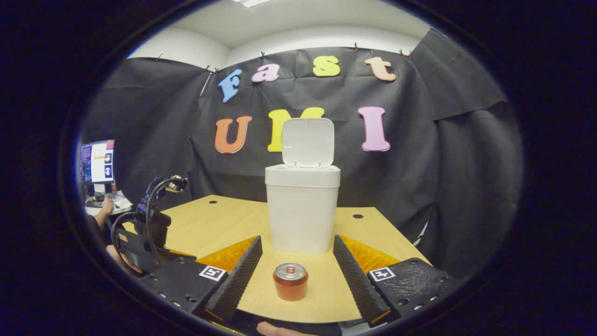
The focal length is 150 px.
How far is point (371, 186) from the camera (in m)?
0.784
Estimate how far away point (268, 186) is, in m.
0.378
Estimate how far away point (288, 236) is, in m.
0.397
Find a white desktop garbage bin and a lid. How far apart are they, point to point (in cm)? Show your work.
White desktop garbage bin: at (303, 180), depth ≈ 35.6 cm
Lid: at (308, 132), depth ≈ 52.1 cm
Difference across the image ≈ 18.8 cm
Depth difference = 52.1 - 35.6 = 16.5 cm
Total distance = sqrt(difference across the image^2 + depth difference^2) = sqrt(18.8^2 + 16.5^2) = 25.0 cm
